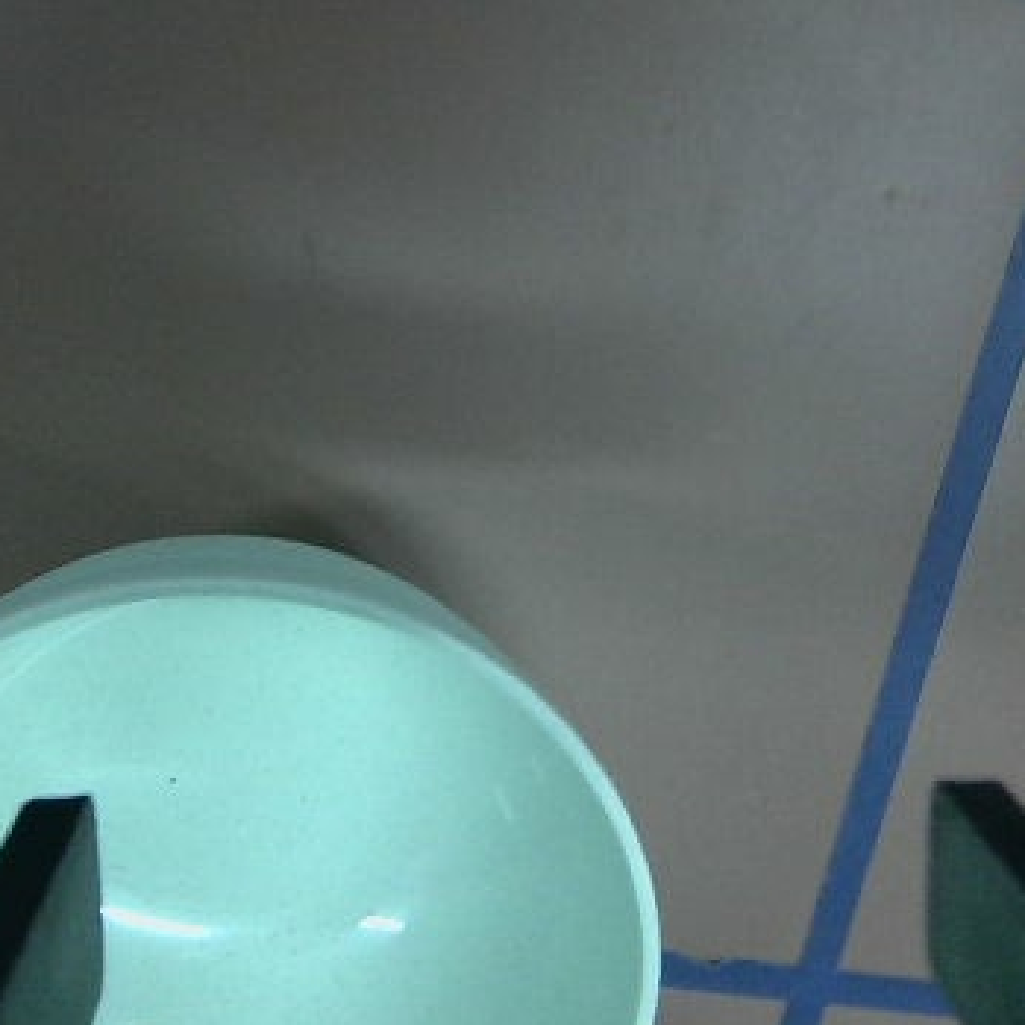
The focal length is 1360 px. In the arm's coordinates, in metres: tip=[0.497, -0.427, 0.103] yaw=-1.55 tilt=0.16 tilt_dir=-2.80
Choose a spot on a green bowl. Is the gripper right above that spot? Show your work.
Green bowl: pixel (201, 800)
Spot straight below the gripper: (432, 482)
Gap right in the picture ≈ -0.047 m
Gap up in the picture ≈ -0.061 m
Picture right, in the arm's axes = (cos(yaw), sin(yaw)) = (cos(-1.55), sin(-1.55)) = (0.021, -1.000)
Picture up, in the arm's axes = (-sin(yaw), cos(yaw)) = (1.000, 0.021)
Move = gap right · picture right + gap up · picture up = -0.047 · (0.021, -1.000) + (-0.061) · (1.000, 0.021) = (-0.062, 0.046) m
Target = tip + move = (0.497, -0.427) + (-0.062, 0.046) = (0.435, -0.381) m
Distance to move = √((-0.062)² + 0.046²) = 0.077 m
Lined up (within 0.02 m)? 0.077 ≥ 0.02, so no
